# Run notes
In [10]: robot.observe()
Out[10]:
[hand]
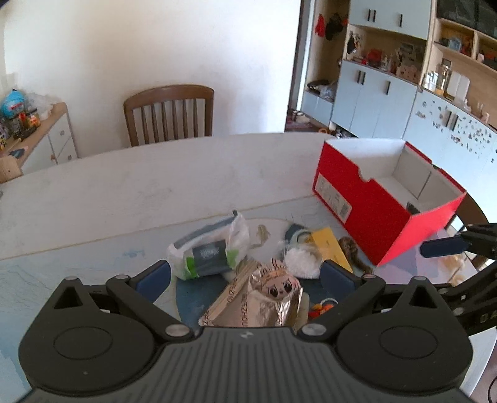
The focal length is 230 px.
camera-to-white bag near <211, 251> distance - 10.9 inches
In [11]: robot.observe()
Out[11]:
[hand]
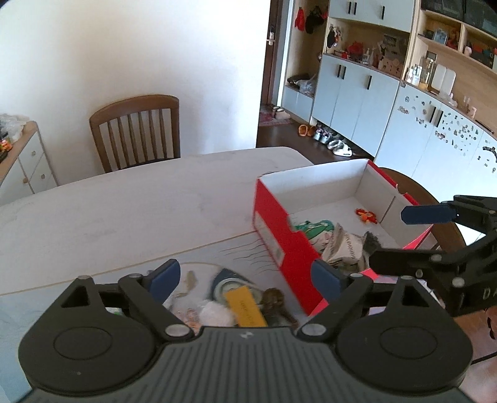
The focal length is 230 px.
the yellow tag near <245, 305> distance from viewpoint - 10.8 inches
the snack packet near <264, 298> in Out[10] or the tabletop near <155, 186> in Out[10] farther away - the tabletop
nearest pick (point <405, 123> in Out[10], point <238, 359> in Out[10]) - point <238, 359> in Out[10]
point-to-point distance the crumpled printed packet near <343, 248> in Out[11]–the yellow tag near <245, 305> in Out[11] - 7.5 inches
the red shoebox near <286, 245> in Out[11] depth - 13.0 inches
